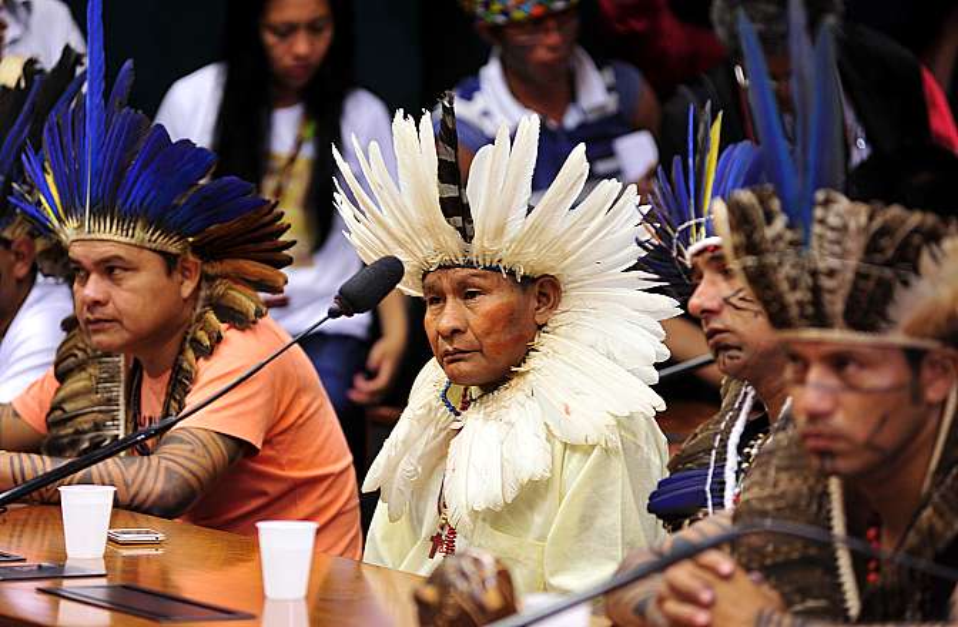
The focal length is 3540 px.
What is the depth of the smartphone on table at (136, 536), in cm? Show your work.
Edge pixels: (107, 536), (165, 537)
Real size ≈ 11.2 cm
Size in pixels = √((165 − 107)² + (537 − 536)²) = 58 px
Distance = focal length × real size ÷ size in pixels = 3540 × 11.2 ÷ 58 = 683.6 cm
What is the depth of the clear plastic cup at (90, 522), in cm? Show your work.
Edge pixels: (87, 484), (87, 559)
Real size ≈ 13.5 cm
Size in pixels = 559 − 484 = 75 px
Distance = focal length × real size ÷ size in pixels = 3540 × 13.5 ÷ 75 = 637.2 cm
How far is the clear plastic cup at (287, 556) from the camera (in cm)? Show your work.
Edge pixels: (287, 520), (287, 601)
Real size ≈ 12.8 cm
Size in pixels = 601 − 520 = 81 px
Distance = focal length × real size ÷ size in pixels = 3540 × 12.8 ÷ 81 = 559.4 cm
